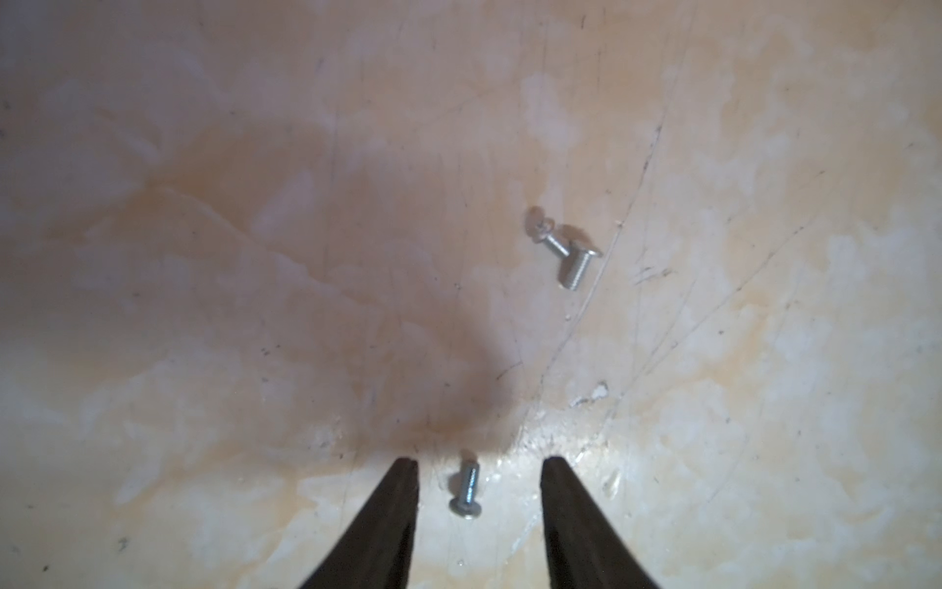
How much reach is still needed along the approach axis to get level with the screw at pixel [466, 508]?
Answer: Roughly 1.1 centimetres.
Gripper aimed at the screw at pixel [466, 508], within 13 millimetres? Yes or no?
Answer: no
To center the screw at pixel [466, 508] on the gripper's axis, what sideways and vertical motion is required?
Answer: Left 0.4 centimetres, down 3.2 centimetres.
